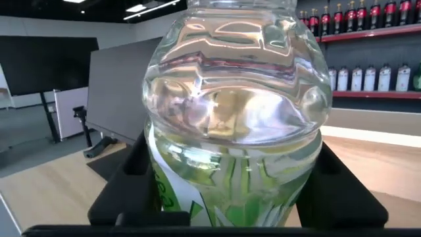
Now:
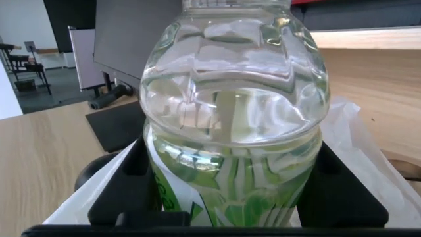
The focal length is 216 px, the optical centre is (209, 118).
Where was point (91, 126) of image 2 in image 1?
[95, 171]
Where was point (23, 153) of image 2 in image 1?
[55, 195]
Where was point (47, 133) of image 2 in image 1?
[63, 180]
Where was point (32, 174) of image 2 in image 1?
[73, 205]
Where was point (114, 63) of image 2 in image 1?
[112, 128]
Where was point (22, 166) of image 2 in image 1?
[62, 202]
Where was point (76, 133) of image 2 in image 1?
[87, 178]
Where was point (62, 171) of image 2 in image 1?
[93, 201]
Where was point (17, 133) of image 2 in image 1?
[37, 183]
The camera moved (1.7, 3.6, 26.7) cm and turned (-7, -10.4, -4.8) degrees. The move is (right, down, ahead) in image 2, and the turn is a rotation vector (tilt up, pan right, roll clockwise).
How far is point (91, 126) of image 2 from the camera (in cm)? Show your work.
In image 1: (95, 171)
Lens distortion: small
With the camera's turn undone = (95, 171) rotated by (7, 10.4, 4.8) degrees = (140, 134)
Parallax in x = 140 - 91 = 49 px
Pixels from centre = 140 - 209 = -69 px
Depth = (focal length * move right - pixels from centre * move ahead) / parallax = (216 * 1.7 - (-69) * 26.7) / 49 = (367.2 - (-1842.3)) / 49 = 2209.5 / 49 = 45.1 cm
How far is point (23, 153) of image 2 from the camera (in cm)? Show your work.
In image 1: (55, 195)
Lens distortion: small
With the camera's turn undone = (55, 195) rotated by (7, 10.4, 4.8) degrees = (107, 150)
Parallax in x = 107 - 23 = 84 px
Pixels from centre = 107 - 209 = -102 px
Depth = (focal length * move right - pixels from centre * move ahead) / parallax = (216 * 1.7 - (-102) * 26.7) / 84 = (367.2 - (-2723.4)) / 84 = 3090.6 / 84 = 36.8 cm
